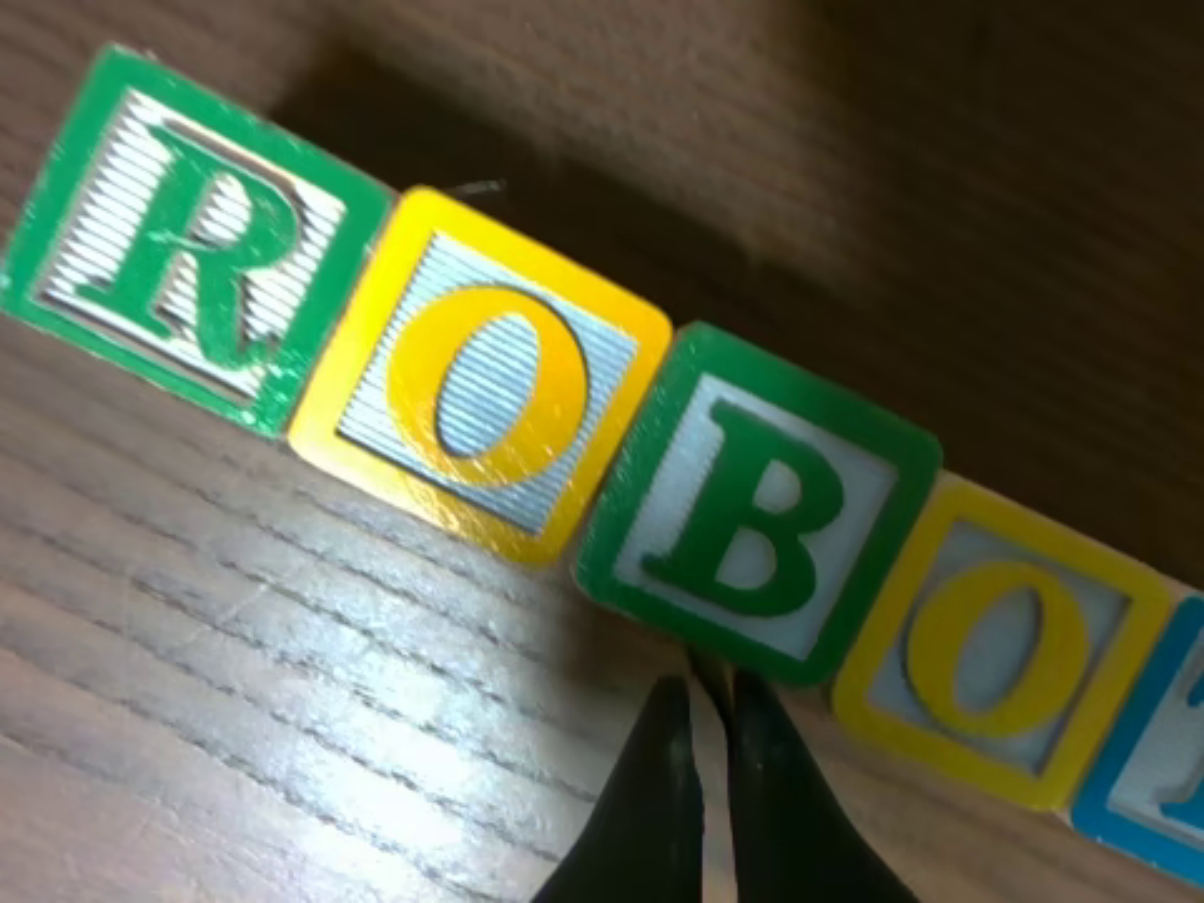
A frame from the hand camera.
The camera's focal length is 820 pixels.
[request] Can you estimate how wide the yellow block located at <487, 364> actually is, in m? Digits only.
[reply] 0.029
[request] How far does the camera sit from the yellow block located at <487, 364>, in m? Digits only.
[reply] 0.081
